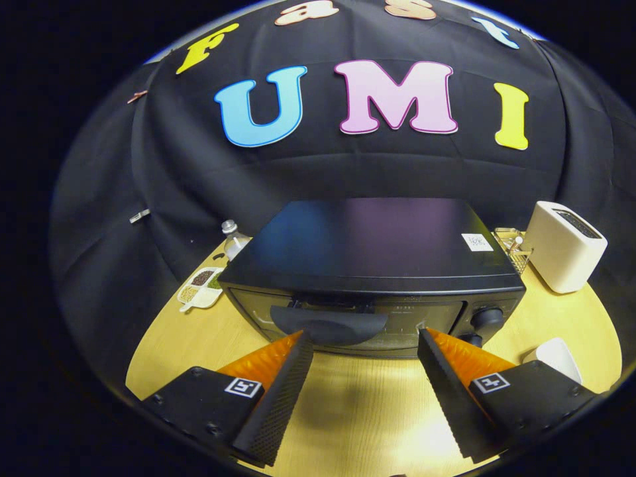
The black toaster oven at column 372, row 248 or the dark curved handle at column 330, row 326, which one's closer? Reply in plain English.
In the depth comparison of the dark curved handle at column 330, row 326 and the black toaster oven at column 372, row 248, the closer one is the dark curved handle.
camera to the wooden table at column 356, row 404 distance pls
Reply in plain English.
The scene depth at the wooden table at column 356, row 404 is 7.6 in.
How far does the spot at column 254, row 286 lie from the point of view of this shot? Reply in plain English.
Along the camera's viewing axis, the spot at column 254, row 286 is 7.7 in out.
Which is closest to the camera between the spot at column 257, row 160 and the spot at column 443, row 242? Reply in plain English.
From the camera's viewpoint, the closer of the spot at column 257, row 160 and the spot at column 443, row 242 is the spot at column 443, row 242.
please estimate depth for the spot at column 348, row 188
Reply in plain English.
The depth of the spot at column 348, row 188 is 27.9 in.
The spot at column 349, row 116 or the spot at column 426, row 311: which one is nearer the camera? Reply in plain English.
Out of the spot at column 349, row 116 and the spot at column 426, row 311, closest to the camera is the spot at column 426, row 311.
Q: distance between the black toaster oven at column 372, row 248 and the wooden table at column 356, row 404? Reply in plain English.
The estimated distance from the wooden table at column 356, row 404 to the black toaster oven at column 372, row 248 is 9.0 in.
